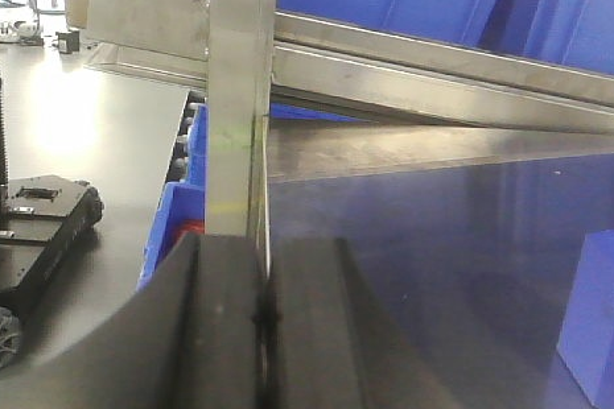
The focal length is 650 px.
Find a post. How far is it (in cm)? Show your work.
Position in the image: (239, 37)
Endpoints: (209, 43), (272, 44)
Size in pixels = sqrt((272 - 209)^2 + (44 - 43)^2) = 63 px
Actual size ≈ 6.2 cm
Depth = focal length * actual size / size in pixels = 650 * 6.2 / 63 = 64.0 cm
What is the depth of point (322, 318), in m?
0.086
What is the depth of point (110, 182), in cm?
216.5
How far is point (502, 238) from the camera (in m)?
0.450
